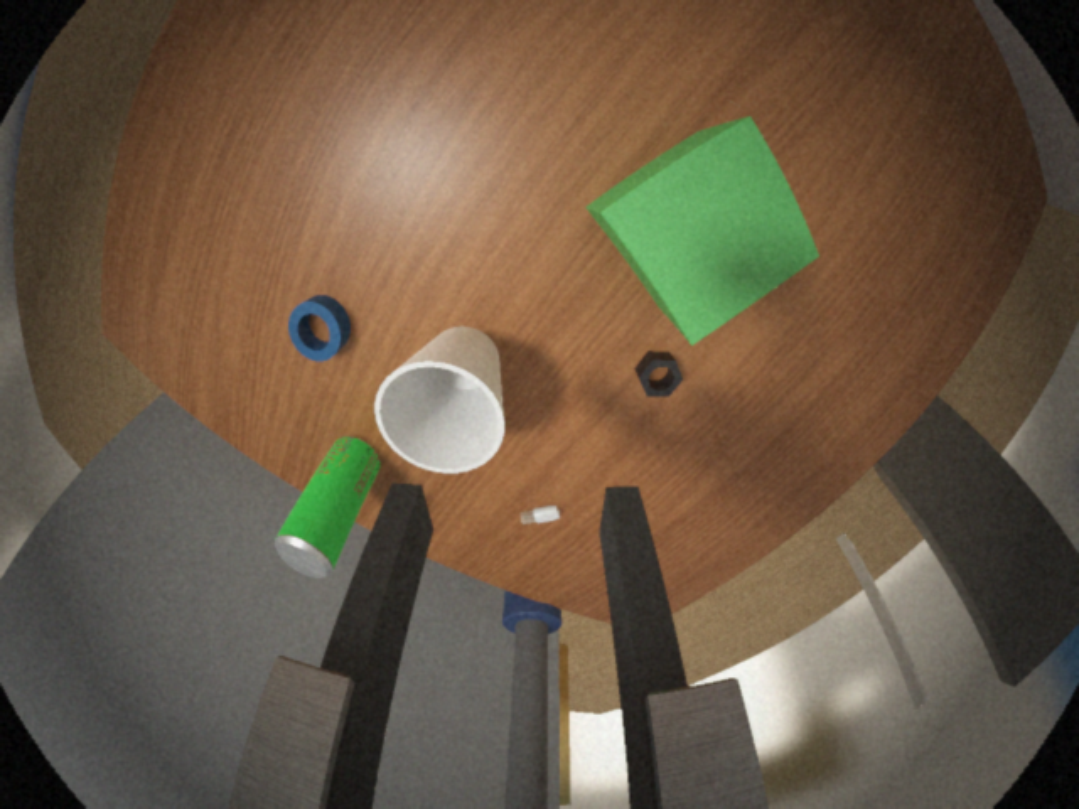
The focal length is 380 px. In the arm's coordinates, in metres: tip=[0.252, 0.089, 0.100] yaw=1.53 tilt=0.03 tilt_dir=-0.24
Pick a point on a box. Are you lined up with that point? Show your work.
Box: pixel (708, 226)
Spot straight below the gripper: (530, 327)
Error right in the picture ≈ 0.094 m
Error up in the picture ≈ 0.089 m
Picture right, in the arm's axes = (cos(yaw), sin(yaw)) = (cos(1.53), sin(1.53)) = (0.041, 0.999)
Picture up, in the arm's axes = (-sin(yaw), cos(yaw)) = (-0.999, 0.041)
Move = error right * picture right + error up * picture up = 0.094 * (0.041, 0.999) + 0.089 * (-0.999, 0.041) = (-0.085, 0.098) m
Target = tip + move = (0.252, 0.089) + (-0.085, 0.098) = (0.167, 0.187) m
Distance to move = sqrt((-0.085)^2 + 0.098^2) = 0.130 m
Lined up (within 0.02 m)? 0.130 >= 0.02, so no
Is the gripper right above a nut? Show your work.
Nut: pixel (663, 383)
Spot straight below the gripper: (530, 327)
Error right in the picture ≈ 0.107 m
Error up in the picture ≈ -0.042 m
Picture right, in the arm's axes = (cos(yaw), sin(yaw)) = (cos(1.53), sin(1.53)) = (0.041, 0.999)
Picture up, in the arm's axes = (-sin(yaw), cos(yaw)) = (-0.999, 0.041)
Move = error right * picture right + error up * picture up = 0.107 * (0.041, 0.999) + (-0.042) * (-0.999, 0.041) = (0.046, 0.105) m
Target = tip + move = (0.252, 0.089) + (0.046, 0.105) = (0.298, 0.194) m
Distance to move = sqrt(0.046^2 + 0.105^2) = 0.115 m
Lined up (within 0.02 m)? 0.115 >= 0.02, so no
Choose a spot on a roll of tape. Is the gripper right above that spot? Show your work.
Roll of tape: pixel (309, 337)
Spot straight below the gripper: (530, 327)
Error right in the picture ≈ -0.186 m
Error up in the picture ≈ 0.002 m
Picture right, in the arm's axes = (cos(yaw), sin(yaw)) = (cos(1.53), sin(1.53)) = (0.041, 0.999)
Picture up, in the arm's axes = (-sin(yaw), cos(yaw)) = (-0.999, 0.041)
Move = error right * picture right + error up * picture up = -0.186 * (0.041, 0.999) + 0.002 * (-0.999, 0.041) = (-0.010, -0.186) m
Target = tip + move = (0.252, 0.089) + (-0.010, -0.186) = (0.242, -0.097) m
Distance to move = sqrt((-0.010)^2 + (-0.186)^2) = 0.186 m
Lined up (within 0.02 m)? 0.186 >= 0.02, so no
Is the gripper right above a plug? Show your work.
Plug: pixel (540, 514)
Spot straight below the gripper: (530, 327)
Error right in the picture ≈ 0.008 m
Error up in the picture ≈ -0.192 m
Picture right, in the arm's axes = (cos(yaw), sin(yaw)) = (cos(1.53), sin(1.53)) = (0.041, 0.999)
Picture up, in the arm's axes = (-sin(yaw), cos(yaw)) = (-0.999, 0.041)
Move = error right * picture right + error up * picture up = 0.008 * (0.041, 0.999) + (-0.192) * (-0.999, 0.041) = (0.192, 0.000) m
Target = tip + move = (0.252, 0.089) + (0.192, 0.000) = (0.444, 0.089) m
Distance to move = sqrt(0.192^2 + 0.000^2) = 0.192 m
Lined up (within 0.02 m)? 0.192 >= 0.02, so no
